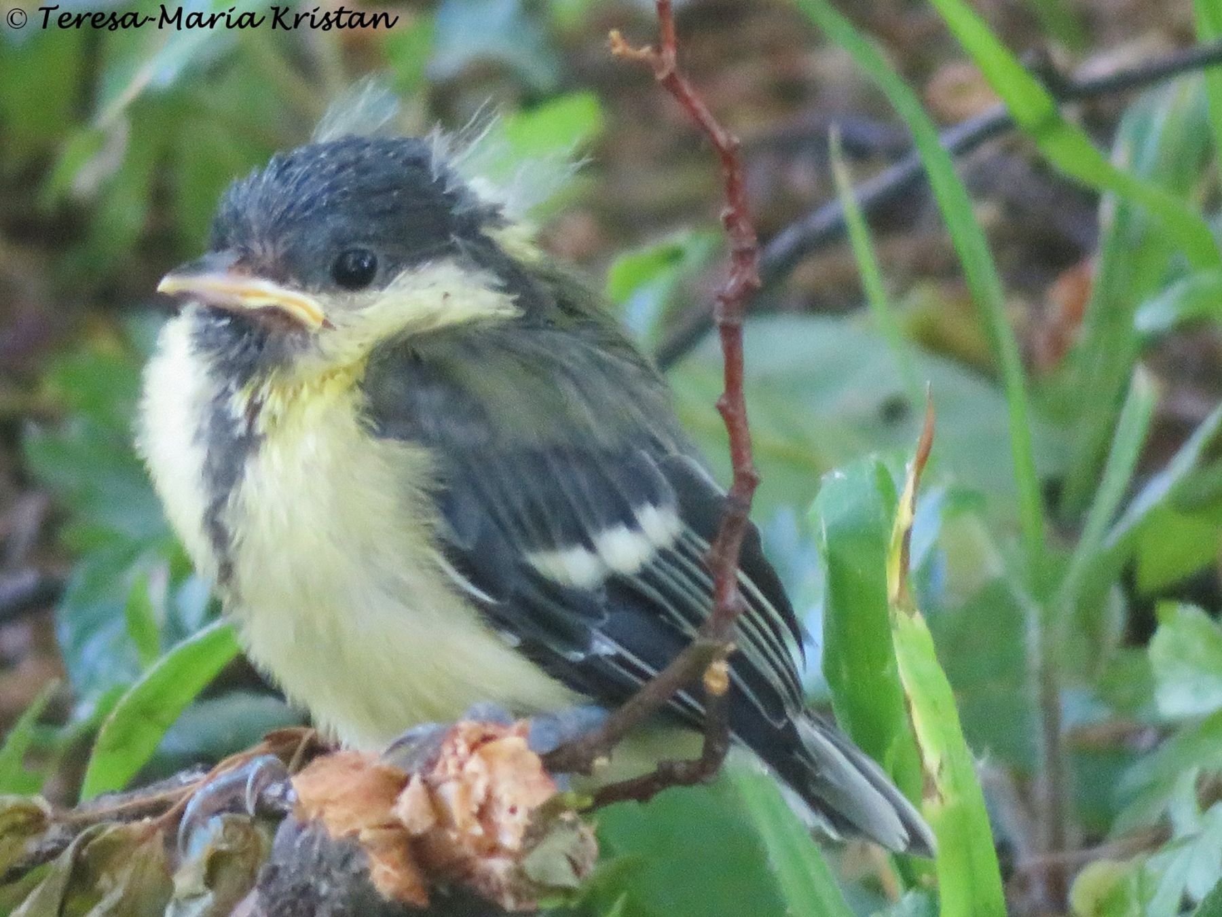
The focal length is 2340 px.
### Could you tell me how far apart the fledgling bird near (456, 478) and the surface at (794, 761) really are (m)? Round it.
0.05 m.

### Give the depth of the fledgling bird near (456, 478) relative to the camera. [m] Round it.
0.24 m.

### Please report the distance between the lens and the surface at (503, 377). [m] Round it.
0.25 m.

### How much distance separates the camera from the surface at (409, 566) (m)? Round it.
0.24 m.

### How far away from the viewer does the surface at (390, 585) sit (m)? Round it.
0.23 m.

### Camera distance of the surface at (794, 761) (m)? Round it.
0.25 m.

